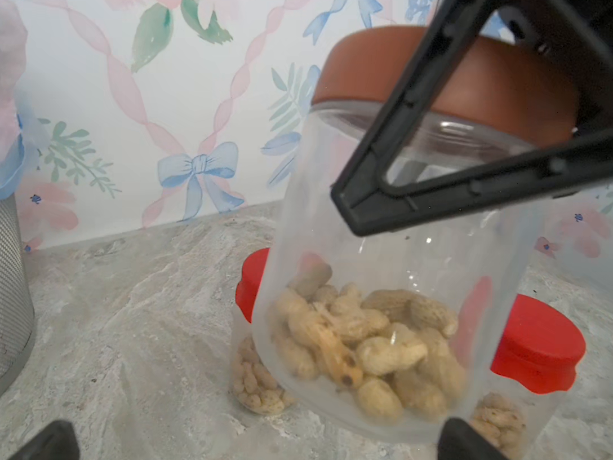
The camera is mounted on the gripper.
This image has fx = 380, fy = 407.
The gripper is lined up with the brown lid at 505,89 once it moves 6.4 cm right and 7.2 cm up.
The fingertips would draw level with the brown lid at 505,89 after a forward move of 4.0 cm.
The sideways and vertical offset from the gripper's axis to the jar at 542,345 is 19.2 cm right and 9.9 cm down.
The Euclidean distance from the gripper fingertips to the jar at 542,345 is 25.1 cm.
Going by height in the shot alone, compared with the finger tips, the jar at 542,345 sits higher.
